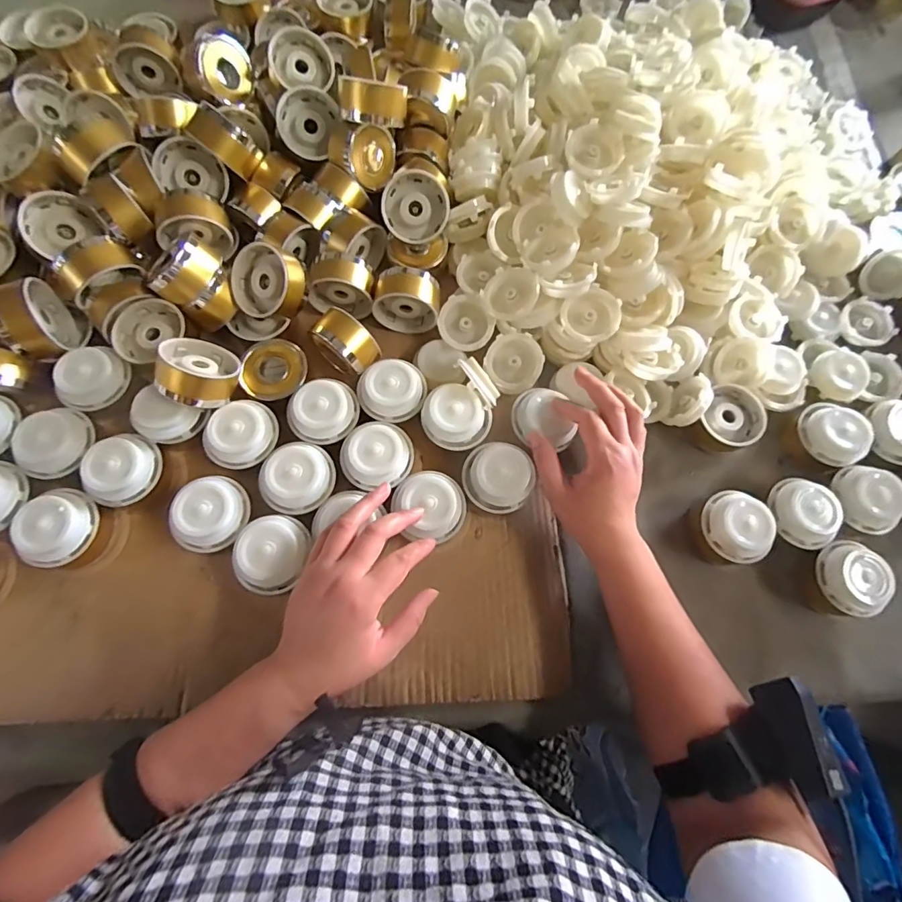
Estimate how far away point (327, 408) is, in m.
0.439
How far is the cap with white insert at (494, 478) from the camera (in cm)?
44.7
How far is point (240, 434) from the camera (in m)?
0.429
